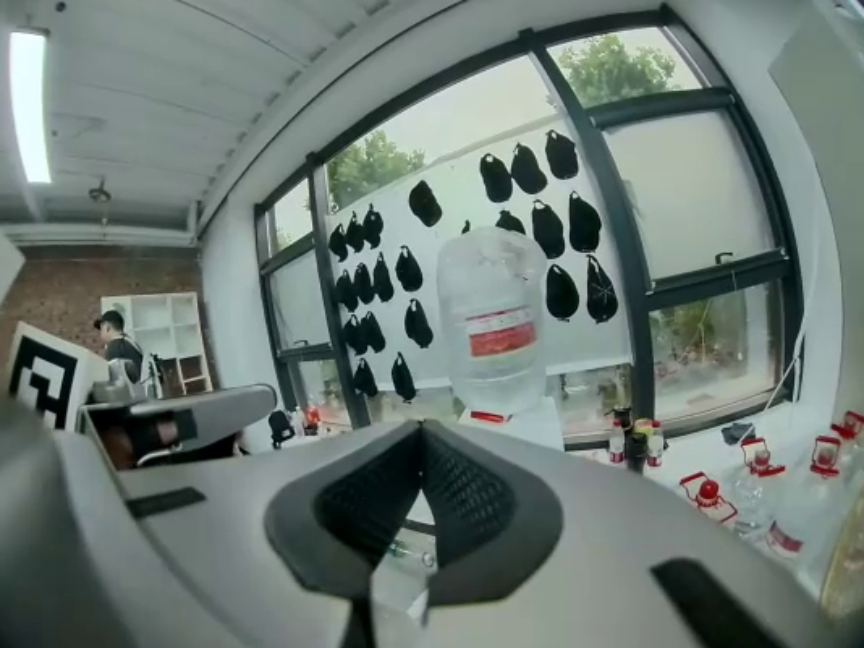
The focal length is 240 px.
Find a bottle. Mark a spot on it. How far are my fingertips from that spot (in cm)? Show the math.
Where the fingertips would meet: pixel (415, 419), depth ≈ 10.7 cm
Bottle: pixel (489, 269), depth ≈ 55.4 cm
Forward = object depth - fingertip depth = 55.4 - 10.7 = 44.7 cm
Right of the fingertips ≈ 14.5 cm
Down from the fingertips ≈ -13.4 cm
Straight-line distance = √(forward² + right² + down²) = √(44.7² + 14.5² + (-13.4)²) = 48.9 cm
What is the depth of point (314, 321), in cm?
173.4
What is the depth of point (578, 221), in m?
0.94
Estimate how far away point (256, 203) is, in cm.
203.2
